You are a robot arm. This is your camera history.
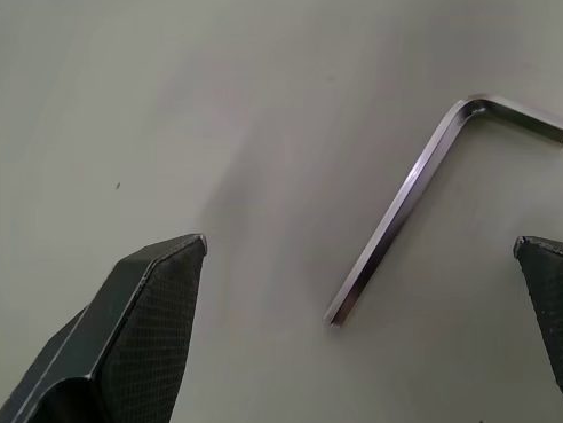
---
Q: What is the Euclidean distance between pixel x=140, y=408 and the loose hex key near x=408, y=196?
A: 0.081 m
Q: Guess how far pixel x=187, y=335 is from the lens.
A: 0.090 m
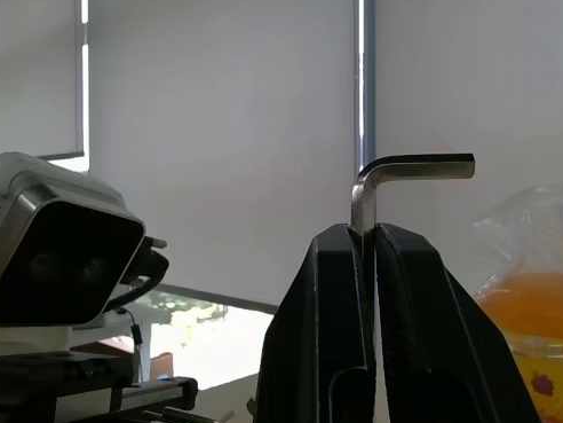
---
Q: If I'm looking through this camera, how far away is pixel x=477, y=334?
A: 0.065 m
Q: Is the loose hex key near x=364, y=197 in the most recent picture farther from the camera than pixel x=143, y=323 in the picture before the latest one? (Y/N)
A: Y
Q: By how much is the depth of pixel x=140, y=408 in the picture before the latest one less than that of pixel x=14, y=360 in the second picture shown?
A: 0.057 m
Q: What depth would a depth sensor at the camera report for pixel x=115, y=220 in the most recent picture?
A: 0.146 m
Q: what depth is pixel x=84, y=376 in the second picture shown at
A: 0.125 m
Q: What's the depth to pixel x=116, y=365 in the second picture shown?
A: 0.141 m
